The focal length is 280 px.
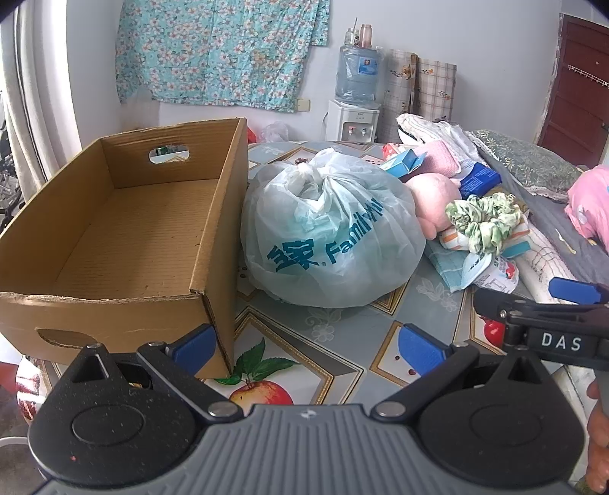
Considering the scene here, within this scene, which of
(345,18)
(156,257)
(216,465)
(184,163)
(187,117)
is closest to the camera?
(216,465)

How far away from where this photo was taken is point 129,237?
344mm

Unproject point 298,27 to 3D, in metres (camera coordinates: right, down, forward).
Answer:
(-0.081, -1.386, 1.335)

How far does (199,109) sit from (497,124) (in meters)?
2.279

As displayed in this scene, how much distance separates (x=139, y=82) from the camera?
140.4 cm

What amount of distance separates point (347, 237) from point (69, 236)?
0.405 m

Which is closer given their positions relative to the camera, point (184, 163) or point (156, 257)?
point (156, 257)

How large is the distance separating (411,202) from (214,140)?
341 mm

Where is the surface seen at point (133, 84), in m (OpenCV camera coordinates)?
(-1.225, -1.159, 1.402)

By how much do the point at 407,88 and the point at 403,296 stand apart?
174.2 cm

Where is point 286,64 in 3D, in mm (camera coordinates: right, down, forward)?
(-156, -1180, 1484)

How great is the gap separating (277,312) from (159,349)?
18.2cm

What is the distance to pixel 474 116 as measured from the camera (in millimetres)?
1726

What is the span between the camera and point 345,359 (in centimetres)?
23.3

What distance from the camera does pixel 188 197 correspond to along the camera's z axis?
1.398 ft

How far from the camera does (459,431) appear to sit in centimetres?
4.6

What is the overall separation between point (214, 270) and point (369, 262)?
13.7 cm

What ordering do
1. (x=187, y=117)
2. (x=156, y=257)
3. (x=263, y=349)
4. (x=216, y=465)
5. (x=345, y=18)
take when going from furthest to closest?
1. (x=187, y=117)
2. (x=345, y=18)
3. (x=156, y=257)
4. (x=263, y=349)
5. (x=216, y=465)

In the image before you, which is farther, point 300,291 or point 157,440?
point 300,291

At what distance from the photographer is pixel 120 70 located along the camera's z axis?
128.5 cm

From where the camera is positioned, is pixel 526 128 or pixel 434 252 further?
pixel 526 128

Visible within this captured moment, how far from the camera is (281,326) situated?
0.253 metres

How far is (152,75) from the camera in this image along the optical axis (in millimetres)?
1399
